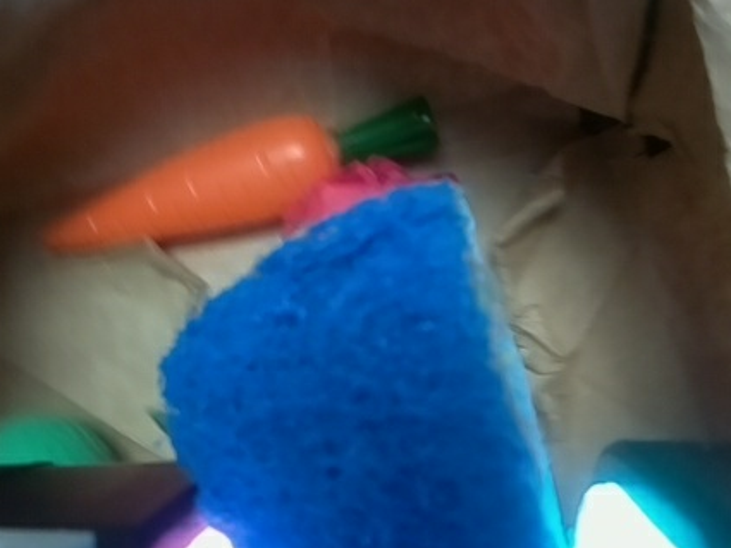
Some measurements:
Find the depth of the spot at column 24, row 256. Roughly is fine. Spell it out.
Seven inches.

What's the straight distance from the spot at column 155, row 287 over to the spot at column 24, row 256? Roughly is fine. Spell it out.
Two inches.

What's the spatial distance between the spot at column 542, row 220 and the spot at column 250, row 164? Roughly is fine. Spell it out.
Four inches.

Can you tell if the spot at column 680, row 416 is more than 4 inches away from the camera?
Yes.

